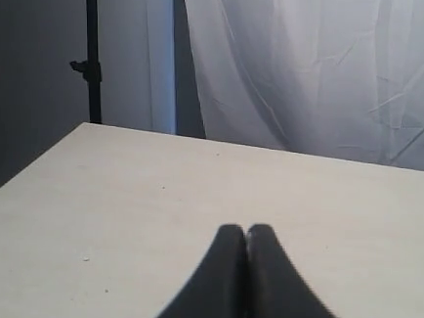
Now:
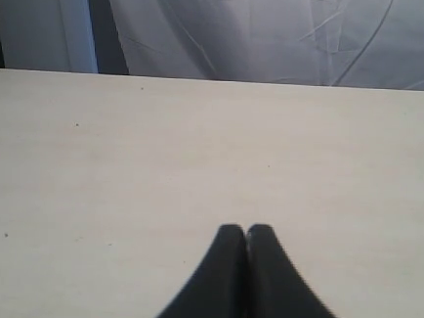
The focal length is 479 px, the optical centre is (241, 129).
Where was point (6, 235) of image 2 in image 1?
[105, 291]
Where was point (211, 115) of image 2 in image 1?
[277, 189]
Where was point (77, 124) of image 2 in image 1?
[162, 187]
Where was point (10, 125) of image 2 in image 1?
[108, 183]
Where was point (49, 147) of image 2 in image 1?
[139, 208]
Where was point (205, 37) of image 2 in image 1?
[276, 102]
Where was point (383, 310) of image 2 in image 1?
out of view
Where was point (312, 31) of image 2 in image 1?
[376, 107]
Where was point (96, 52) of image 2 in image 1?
[175, 102]
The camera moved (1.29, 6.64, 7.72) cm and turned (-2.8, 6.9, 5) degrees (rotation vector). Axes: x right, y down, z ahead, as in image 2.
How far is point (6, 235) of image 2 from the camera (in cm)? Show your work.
Same point in image 1: (105, 291)
Lens distortion: small
With the camera's turn undone = (105, 291) rotated by (2.8, -6.9, -5) degrees = (57, 285)
Shift in x = 57 - 6 = 51 px
Pixels from centre = 57 - 241 = -184 px
Depth = (focal length * move right - pixels from centre * move ahead) / shift = (479 * 1.29 - (-184) * 7.72) / 51 = (617.91 - (-1420.48)) / 51 = 2038.39 / 51 = 40.0 cm
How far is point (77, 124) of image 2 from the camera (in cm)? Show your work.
Same point in image 1: (162, 187)
Lens distortion: small
With the camera's turn undone = (162, 187) rotated by (2.8, -6.9, -5) degrees = (106, 174)
Shift in y = 174 - 124 = 50 px
Pixels from centre = 174 - 129 = 45 px
Depth = (focal length * move down - pixels from centre * move ahead) / shift = (479 * 6.64 - 45 * 7.72) / 50 = (3180.56 - 347.4) / 50 = 2833.16 / 50 = 56.7 cm
